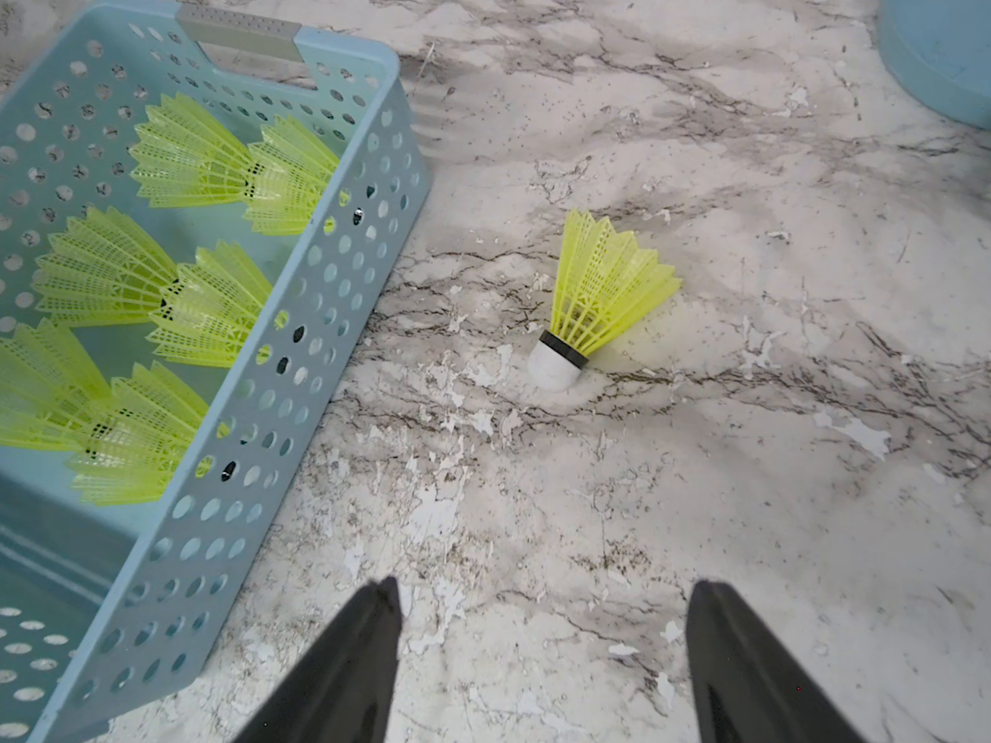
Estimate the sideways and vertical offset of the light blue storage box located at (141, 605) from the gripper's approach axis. 13.6 cm to the left; 7.7 cm down.
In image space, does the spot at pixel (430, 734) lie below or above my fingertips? Below.
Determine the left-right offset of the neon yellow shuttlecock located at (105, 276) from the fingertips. 22.0 cm to the left.
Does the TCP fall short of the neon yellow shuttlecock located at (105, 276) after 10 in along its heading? No.
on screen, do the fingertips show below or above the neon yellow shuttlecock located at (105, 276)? Below.
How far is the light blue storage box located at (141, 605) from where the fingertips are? 16.7 cm.
